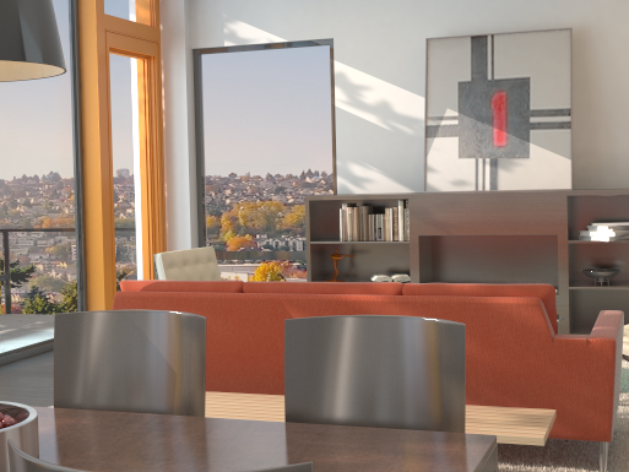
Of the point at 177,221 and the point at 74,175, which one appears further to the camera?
the point at 177,221

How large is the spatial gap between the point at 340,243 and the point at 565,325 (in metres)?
1.93

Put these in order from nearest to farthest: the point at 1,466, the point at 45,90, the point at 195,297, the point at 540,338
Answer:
the point at 1,466 → the point at 540,338 → the point at 195,297 → the point at 45,90

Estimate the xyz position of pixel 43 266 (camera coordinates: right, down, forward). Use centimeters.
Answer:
(-215, 25, 852)

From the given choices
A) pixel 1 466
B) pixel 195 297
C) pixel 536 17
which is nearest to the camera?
pixel 1 466

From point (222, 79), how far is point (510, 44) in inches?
107

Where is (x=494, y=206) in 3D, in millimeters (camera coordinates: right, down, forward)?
(1434, -237, 8834)

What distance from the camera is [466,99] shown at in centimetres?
929

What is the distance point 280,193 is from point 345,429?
24.6ft

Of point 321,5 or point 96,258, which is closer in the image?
point 96,258

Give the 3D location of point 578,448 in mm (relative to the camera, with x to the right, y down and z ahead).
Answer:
(1226, 990, 5224)

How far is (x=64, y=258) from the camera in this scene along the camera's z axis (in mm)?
8824

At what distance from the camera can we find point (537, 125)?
29.8ft

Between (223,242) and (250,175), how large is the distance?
69 cm

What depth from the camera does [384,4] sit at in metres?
9.69

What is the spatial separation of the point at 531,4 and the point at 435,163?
1.57 metres

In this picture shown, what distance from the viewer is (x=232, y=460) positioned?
2.45m

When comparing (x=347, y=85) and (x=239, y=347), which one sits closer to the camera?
(x=239, y=347)

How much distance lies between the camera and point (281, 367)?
5.07 m

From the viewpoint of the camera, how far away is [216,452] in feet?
8.24

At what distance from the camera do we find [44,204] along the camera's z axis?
28.0ft

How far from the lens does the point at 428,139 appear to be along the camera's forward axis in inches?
368

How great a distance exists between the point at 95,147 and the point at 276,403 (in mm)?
4823
